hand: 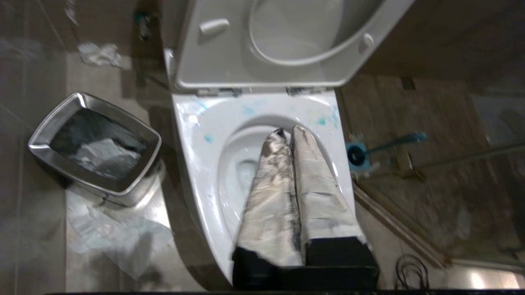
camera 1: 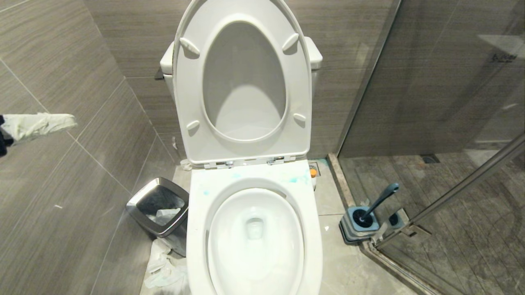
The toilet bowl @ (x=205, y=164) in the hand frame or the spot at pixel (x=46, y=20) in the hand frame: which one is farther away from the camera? The spot at pixel (x=46, y=20) in the hand frame
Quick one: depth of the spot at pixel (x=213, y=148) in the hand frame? 55.4 centimetres
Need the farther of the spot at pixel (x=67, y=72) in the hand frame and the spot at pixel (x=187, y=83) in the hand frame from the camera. The spot at pixel (x=67, y=72) in the hand frame
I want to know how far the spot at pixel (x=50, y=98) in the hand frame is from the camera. 75.7 centimetres
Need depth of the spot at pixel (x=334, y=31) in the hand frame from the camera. 52.1 centimetres
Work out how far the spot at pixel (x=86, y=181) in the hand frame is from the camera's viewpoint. 56.7 centimetres
